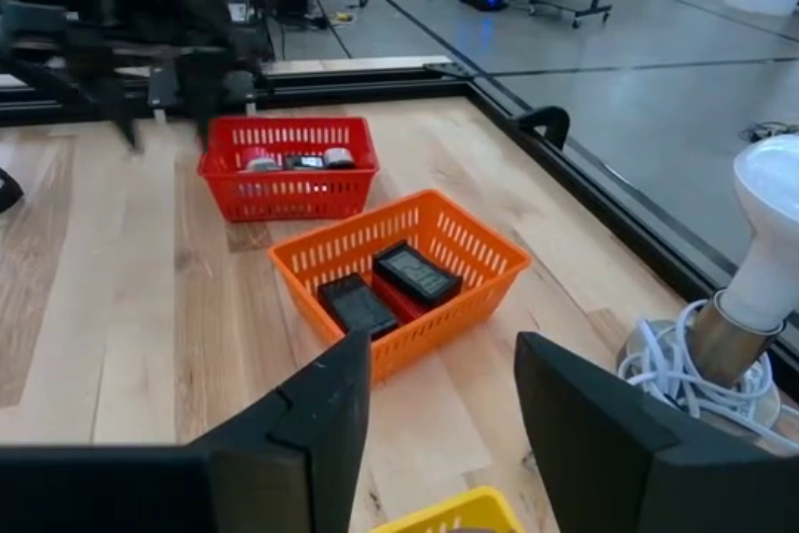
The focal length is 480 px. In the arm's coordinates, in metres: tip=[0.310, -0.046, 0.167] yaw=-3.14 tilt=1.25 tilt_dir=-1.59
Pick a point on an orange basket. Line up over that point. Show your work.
Orange basket: pixel (452, 236)
Where the gripper would land: below the image
Gap right in the image ≈ 0.041 m
Gap up in the image ≈ 0.252 m
Image right, in the arm's axes = (cos(yaw), sin(yaw)) = (cos(-3.14), sin(-3.14)) = (-1.000, -0.002)
Image up, in the arm's axes = (-sin(yaw), cos(yaw)) = (0.002, -1.000)
Move = gap right × image right + gap up × image up = 0.041 × (-1.000, -0.002) + 0.252 × (0.002, -1.000) = (-0.040, -0.252) m
Target = tip + move = (0.310, -0.046) + (-0.040, -0.252) = (0.270, -0.298) m
Distance to move = √((-0.040)² + (-0.252)²) = 0.255 m
Lined up already (within 0.02 m)? 0.255 ≥ 0.02, so no
